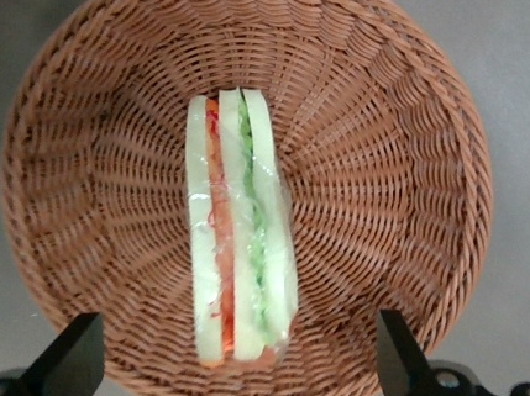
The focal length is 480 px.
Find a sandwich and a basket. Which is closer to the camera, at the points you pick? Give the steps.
Sandwich: pixel (236, 221), depth ~ 24.7 cm
Basket: pixel (392, 146), depth ~ 31.3 cm
Depths: 24.7 < 31.3
Closer: sandwich
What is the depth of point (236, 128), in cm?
27.5
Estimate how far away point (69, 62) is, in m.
0.274
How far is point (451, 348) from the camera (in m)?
0.351
